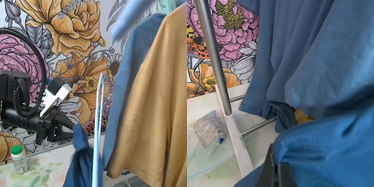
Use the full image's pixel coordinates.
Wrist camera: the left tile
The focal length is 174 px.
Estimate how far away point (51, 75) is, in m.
0.77
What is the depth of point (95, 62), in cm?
83.5
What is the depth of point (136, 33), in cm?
25.8
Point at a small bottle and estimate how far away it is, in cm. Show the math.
Pixel: (19, 158)
Edge pixels: (15, 145), (23, 173)
Size in pixels = sqrt((23 - 15)^2 + (173 - 145)^2) = 29 px
True size: about 11.3 cm
Distance = focal length * true size / size in pixels = 174 * 11.3 / 29 = 67.8 cm
